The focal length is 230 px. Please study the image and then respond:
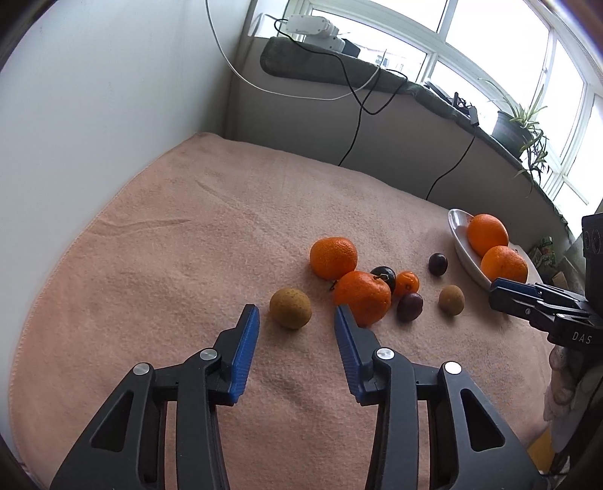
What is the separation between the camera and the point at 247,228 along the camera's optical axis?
0.200 m

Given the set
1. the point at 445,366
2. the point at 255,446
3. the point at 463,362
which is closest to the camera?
the point at 445,366

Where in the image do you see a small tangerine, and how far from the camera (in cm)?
(407, 283), 17.8 cm

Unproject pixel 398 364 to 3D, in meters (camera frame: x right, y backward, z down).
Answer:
(0.036, -0.069, 0.040)

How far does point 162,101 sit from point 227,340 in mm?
262

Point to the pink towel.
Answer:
(170, 245)

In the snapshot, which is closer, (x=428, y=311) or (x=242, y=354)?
(x=242, y=354)

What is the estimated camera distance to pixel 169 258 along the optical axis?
15.5 centimetres

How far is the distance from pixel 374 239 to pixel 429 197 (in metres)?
0.387

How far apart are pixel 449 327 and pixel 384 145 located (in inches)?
15.67

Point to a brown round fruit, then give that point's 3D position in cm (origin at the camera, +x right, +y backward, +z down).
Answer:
(290,308), at (-0.4, -13.3, 3.4)

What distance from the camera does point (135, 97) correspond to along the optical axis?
142mm

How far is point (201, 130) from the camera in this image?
0.333 metres

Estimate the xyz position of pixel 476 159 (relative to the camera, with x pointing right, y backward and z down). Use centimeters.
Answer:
(45.3, -42.1, -23.0)

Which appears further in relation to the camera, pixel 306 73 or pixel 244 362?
pixel 306 73

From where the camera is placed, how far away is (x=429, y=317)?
18.1 centimetres

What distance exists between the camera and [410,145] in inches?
16.81

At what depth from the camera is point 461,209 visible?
0.520m

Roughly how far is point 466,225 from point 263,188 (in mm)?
316

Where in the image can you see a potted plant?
(524, 124)

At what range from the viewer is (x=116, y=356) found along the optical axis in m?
0.093
